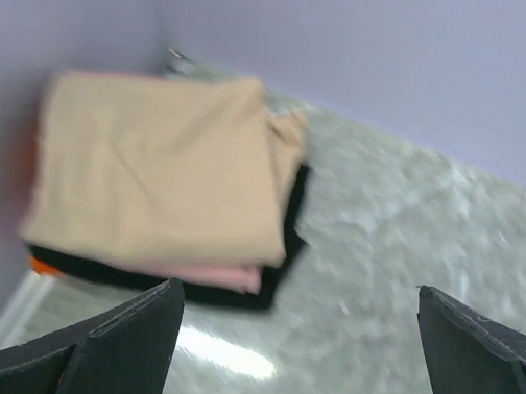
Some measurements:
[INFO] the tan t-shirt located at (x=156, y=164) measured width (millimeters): 243
